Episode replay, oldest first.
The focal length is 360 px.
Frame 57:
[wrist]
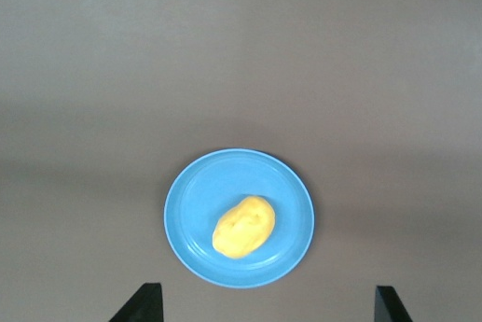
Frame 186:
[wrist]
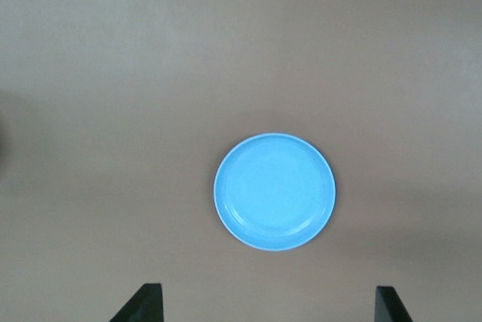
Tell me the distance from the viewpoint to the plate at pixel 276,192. Roughly 60.7cm
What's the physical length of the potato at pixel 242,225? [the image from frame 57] Roughly 8.8cm
